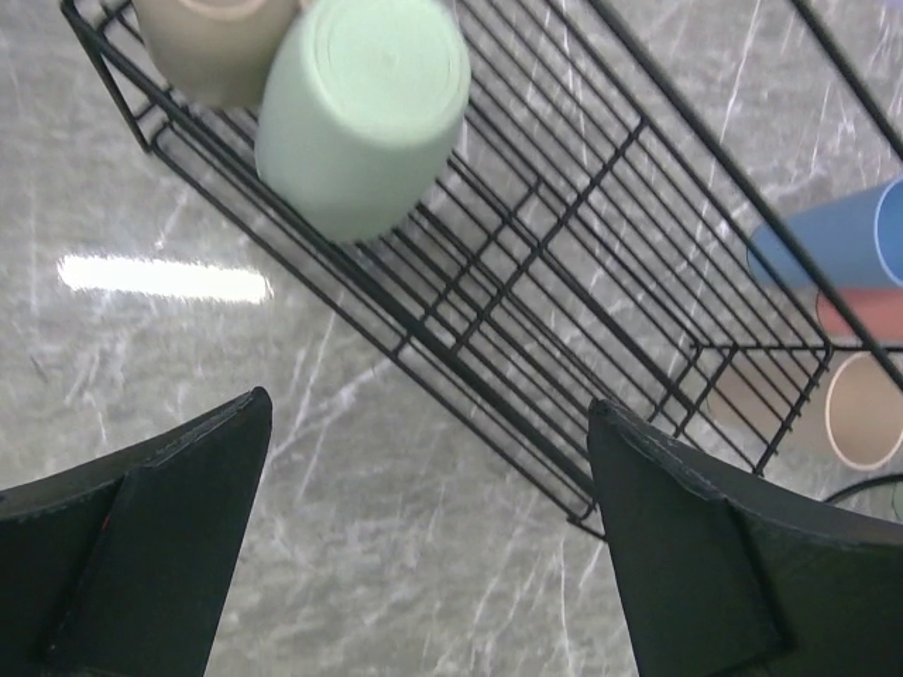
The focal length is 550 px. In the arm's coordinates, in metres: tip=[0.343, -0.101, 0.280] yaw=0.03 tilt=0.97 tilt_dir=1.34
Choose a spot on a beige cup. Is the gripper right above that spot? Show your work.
Beige cup: pixel (851, 416)
Where the gripper would land: (315, 379)
Error right in the image ≈ 0.416 m
Error up in the image ≈ -0.027 m
Image right, in the arm's axes = (cos(yaw), sin(yaw)) = (cos(0.03), sin(0.03)) = (1.000, 0.030)
Image up, in the arm's axes = (-sin(yaw), cos(yaw)) = (-0.030, 1.000)
Move = error right × image right + error up × image up = 0.416 × (1.000, 0.030) + (-0.027) × (-0.030, 1.000) = (0.417, -0.015) m
New position = tip + move = (0.343, -0.101) + (0.417, -0.015) = (0.760, -0.116) m
Distance to move = √(0.417² + (-0.015)²) = 0.417 m
Lined up (within 0.02 m)? 0.417 ≥ 0.02, so no
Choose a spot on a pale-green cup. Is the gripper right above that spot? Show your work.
Pale-green cup: pixel (368, 83)
Where the gripper would land: (315, 379)
Error right in the image ≈ -0.015 m (measured parallel to the ground, though from here the point appears right of the landing spot)
Error up in the image ≈ 0.092 m
Image right, in the arm's axes = (cos(yaw), sin(yaw)) = (cos(0.03), sin(0.03)) = (1.000, 0.030)
Image up, in the arm's axes = (-sin(yaw), cos(yaw)) = (-0.030, 1.000)
Move = error right × image right + error up × image up = -0.015 × (1.000, 0.030) + 0.092 × (-0.030, 1.000) = (-0.018, 0.092) m
New position = tip + move = (0.343, -0.101) + (-0.018, 0.092) = (0.325, -0.009) m
Distance to move = √((-0.018)² + 0.092²) = 0.094 m
Lined up (within 0.02 m)? 0.094 ≥ 0.02, so no
